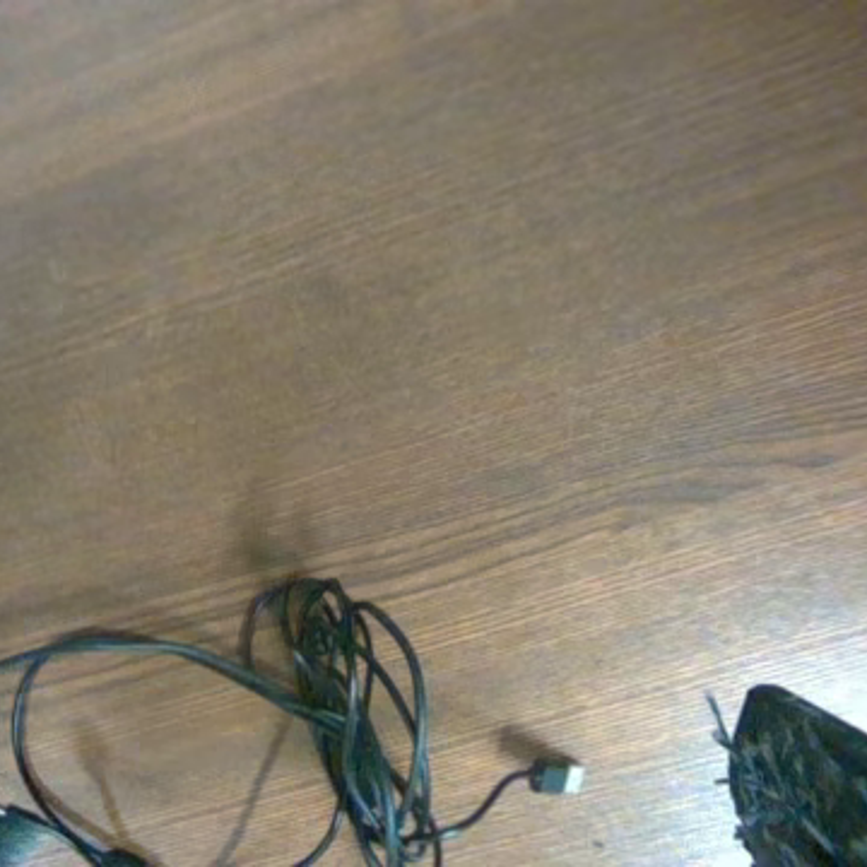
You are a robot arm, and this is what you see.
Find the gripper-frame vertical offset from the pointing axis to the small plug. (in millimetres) down 213mm
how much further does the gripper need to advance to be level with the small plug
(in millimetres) 183mm
